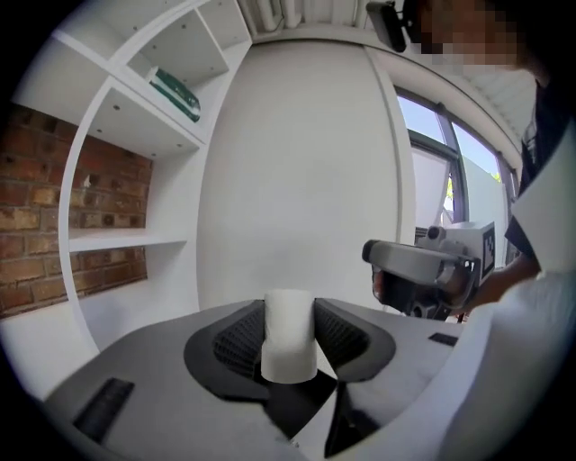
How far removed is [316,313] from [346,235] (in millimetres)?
527

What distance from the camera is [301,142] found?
1.961 ft

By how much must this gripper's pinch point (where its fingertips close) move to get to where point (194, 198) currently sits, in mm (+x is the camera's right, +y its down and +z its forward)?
(-253, -135, 197)

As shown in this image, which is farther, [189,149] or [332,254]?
[332,254]

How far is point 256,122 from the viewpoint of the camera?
0.626 metres

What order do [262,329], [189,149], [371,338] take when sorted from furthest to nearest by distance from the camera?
1. [189,149]
2. [262,329]
3. [371,338]

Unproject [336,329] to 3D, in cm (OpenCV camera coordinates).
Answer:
(3.0, 6.4, 7.3)

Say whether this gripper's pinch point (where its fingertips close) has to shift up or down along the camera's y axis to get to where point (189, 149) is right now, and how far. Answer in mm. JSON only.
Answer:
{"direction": "up", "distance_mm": 275}

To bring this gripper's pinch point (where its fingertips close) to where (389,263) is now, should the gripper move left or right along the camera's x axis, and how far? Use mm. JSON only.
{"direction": "right", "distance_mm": 83}

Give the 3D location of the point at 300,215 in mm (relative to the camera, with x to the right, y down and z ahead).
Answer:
(49, -64, 597)

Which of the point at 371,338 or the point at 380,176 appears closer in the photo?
the point at 371,338

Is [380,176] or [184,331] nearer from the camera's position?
[184,331]

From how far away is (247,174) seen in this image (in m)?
0.629

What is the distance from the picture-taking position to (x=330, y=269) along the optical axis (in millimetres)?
575

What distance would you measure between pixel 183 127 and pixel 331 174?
0.570 meters

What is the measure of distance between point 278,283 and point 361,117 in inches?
38.13

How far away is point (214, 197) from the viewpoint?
0.654 meters

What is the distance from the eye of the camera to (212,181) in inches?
25.87

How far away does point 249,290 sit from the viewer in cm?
62.1

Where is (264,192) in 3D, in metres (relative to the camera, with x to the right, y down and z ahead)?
(-0.117, -0.178, 0.618)

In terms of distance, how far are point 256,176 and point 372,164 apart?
56.5 centimetres

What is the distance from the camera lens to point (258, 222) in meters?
0.620

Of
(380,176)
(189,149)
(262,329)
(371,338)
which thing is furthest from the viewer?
(380,176)

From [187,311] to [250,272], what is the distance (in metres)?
0.335

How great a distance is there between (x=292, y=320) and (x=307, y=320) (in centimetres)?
1.3

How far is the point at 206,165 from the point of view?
2.180 ft

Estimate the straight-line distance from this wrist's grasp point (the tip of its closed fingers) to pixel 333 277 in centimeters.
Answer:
52.6
